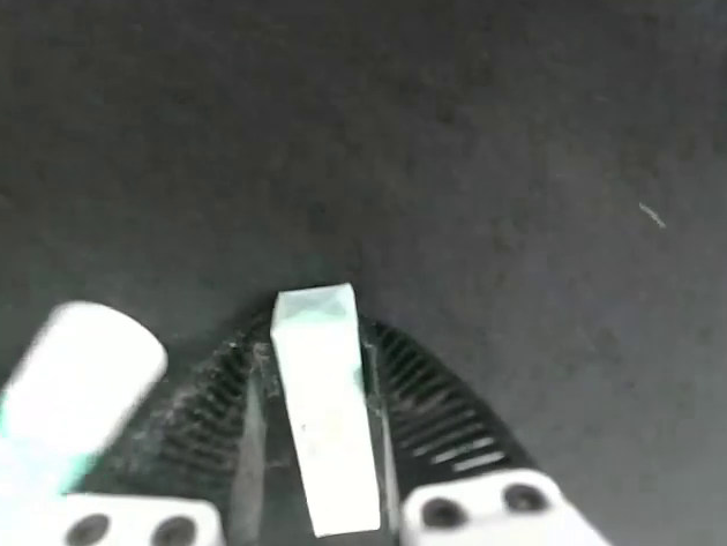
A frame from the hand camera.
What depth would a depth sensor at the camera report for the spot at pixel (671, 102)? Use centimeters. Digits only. 13.8
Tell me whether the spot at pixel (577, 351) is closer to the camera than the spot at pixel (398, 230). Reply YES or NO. NO
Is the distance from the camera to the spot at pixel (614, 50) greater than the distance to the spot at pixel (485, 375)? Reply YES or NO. NO
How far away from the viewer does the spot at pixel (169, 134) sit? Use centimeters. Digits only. 10.4
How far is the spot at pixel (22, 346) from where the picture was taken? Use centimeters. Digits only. 11.2
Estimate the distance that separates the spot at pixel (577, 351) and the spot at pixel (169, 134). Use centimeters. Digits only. 13.4
